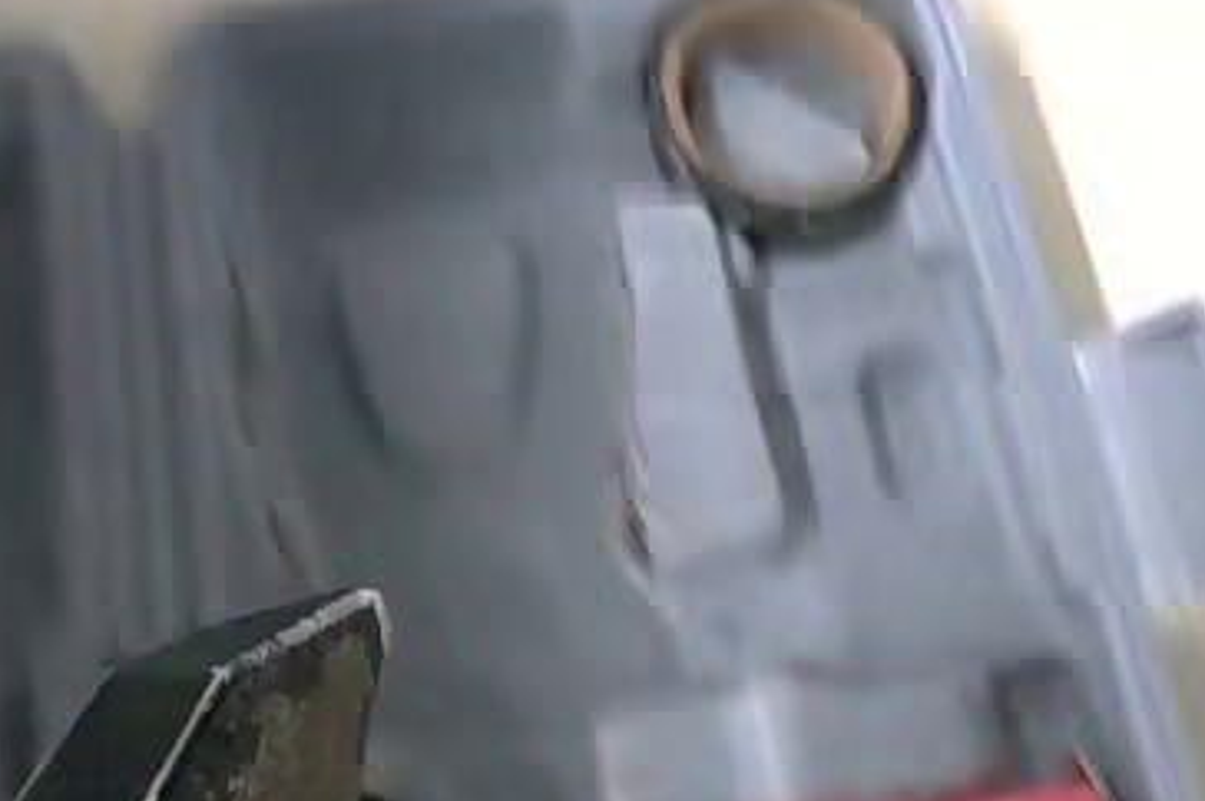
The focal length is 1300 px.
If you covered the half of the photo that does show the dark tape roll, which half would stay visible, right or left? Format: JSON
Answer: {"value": "left"}
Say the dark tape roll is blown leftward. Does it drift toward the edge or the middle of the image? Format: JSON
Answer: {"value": "the middle"}
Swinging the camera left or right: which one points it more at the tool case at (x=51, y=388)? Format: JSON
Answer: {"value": "left"}
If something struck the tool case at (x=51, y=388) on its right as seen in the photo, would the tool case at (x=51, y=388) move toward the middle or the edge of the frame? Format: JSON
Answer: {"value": "the edge"}
